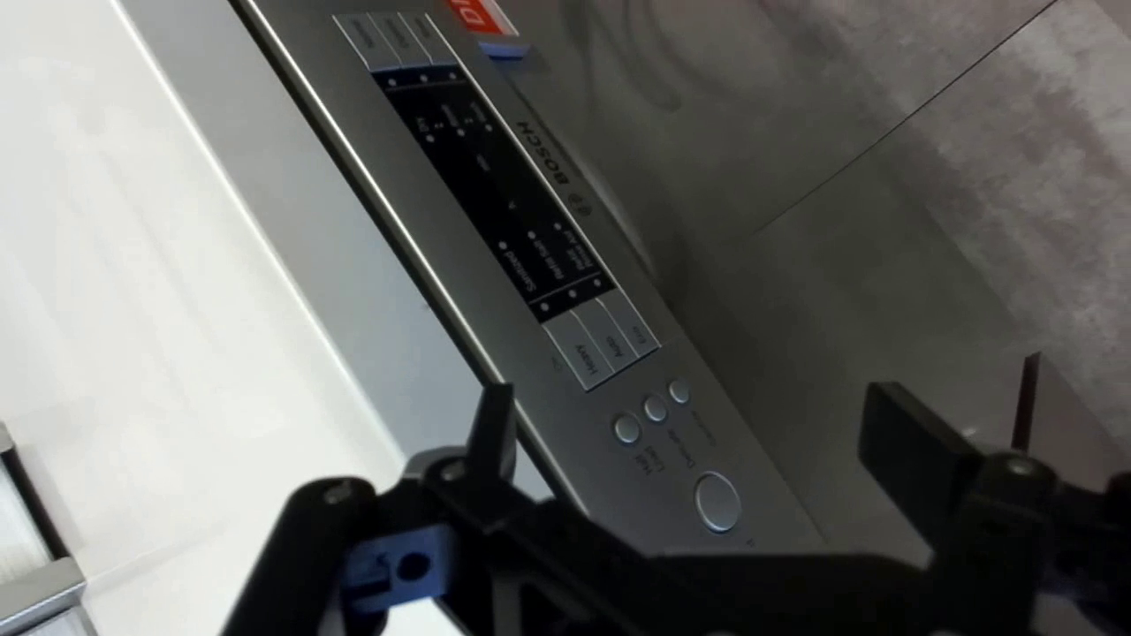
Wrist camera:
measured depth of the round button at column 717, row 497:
241 mm
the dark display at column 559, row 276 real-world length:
119 mm
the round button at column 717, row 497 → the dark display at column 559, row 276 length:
102 mm
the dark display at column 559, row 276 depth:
250 mm
